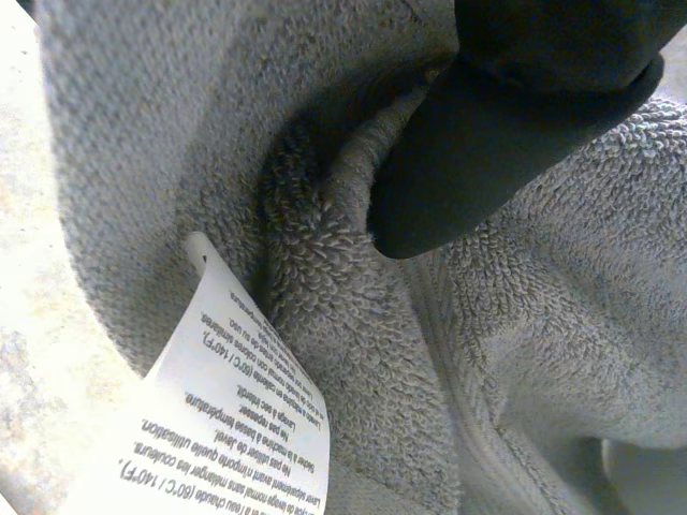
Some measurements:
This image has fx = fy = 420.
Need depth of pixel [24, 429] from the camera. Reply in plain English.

It's about 59.4 centimeters away.

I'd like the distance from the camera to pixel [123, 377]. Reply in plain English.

63.7 centimeters or so.

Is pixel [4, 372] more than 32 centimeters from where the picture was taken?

Yes

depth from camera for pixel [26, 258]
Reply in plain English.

Depth: 61.6 centimeters.

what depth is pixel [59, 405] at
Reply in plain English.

Roughly 60.9 centimeters from the viewpoint.

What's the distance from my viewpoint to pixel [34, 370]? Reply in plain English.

60.5 centimeters.

